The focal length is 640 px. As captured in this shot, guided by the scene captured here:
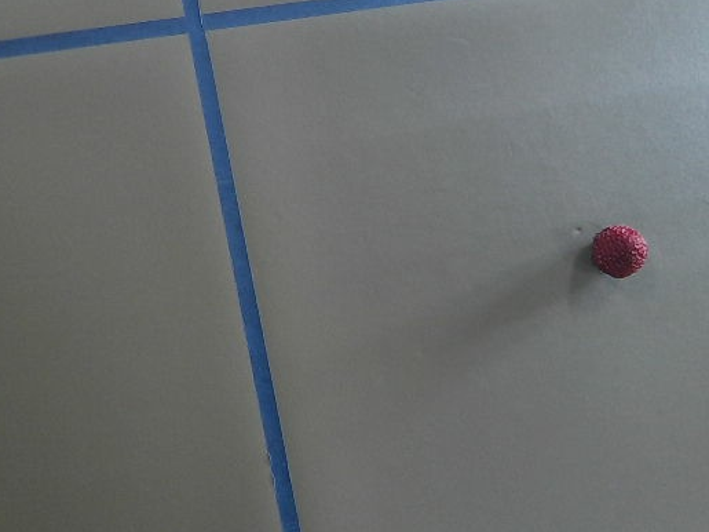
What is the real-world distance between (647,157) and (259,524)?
322 mm

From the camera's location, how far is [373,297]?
37.4cm

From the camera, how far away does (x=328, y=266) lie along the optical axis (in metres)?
0.370

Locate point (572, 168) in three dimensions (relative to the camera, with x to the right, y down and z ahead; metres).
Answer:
(0.134, -0.060, 0.398)

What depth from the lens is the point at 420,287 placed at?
0.379m

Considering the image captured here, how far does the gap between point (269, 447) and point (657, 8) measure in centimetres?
36.4

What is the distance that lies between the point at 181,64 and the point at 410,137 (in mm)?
139

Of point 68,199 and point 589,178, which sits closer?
point 68,199

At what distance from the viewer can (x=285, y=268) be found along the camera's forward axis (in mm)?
366

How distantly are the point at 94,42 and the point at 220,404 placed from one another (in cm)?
21.5

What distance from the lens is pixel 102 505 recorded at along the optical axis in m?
0.342

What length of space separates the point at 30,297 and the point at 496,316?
0.264 metres

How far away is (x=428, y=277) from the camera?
0.380m

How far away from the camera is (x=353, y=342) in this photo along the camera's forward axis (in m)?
0.370

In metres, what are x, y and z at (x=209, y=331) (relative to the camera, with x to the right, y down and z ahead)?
(-0.081, 0.037, 0.357)

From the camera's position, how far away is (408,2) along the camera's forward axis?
1.268 feet

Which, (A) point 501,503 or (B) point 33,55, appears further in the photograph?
(A) point 501,503

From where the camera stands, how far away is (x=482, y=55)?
0.393 meters

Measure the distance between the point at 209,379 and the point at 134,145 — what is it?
5.42 inches

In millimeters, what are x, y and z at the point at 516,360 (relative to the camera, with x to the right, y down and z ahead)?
(97, 56, 386)
